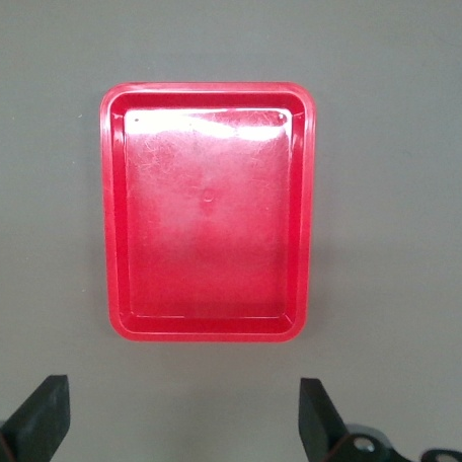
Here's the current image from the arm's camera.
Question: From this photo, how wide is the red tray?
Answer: Edge to edge, the red tray spans 26.3 centimetres.

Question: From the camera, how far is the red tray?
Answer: The image puts the red tray at a depth of 47.8 centimetres.

